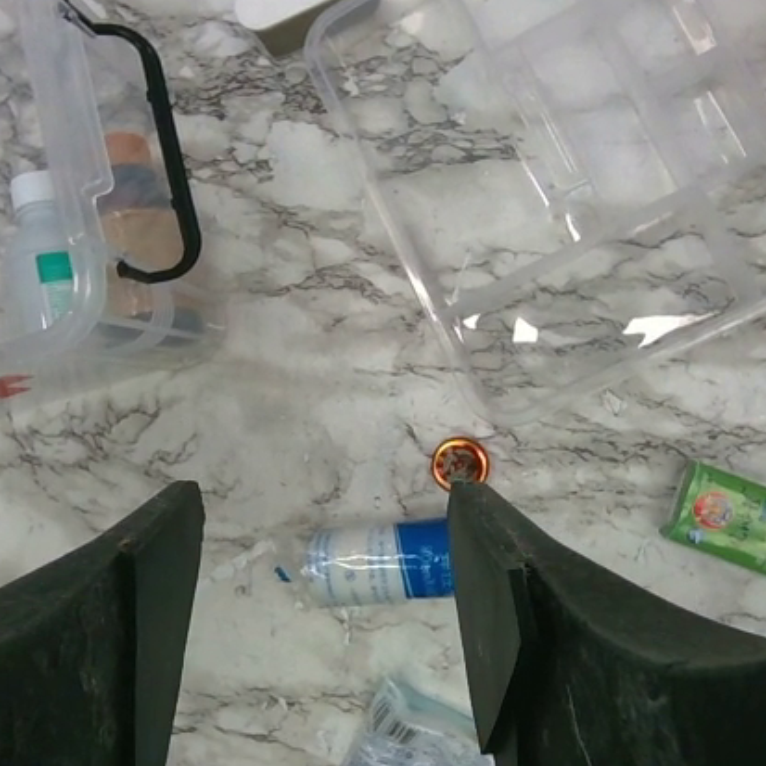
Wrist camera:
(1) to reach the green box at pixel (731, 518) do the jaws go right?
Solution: Yes
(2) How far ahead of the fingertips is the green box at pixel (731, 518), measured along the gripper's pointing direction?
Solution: Something like 65 millimeters.
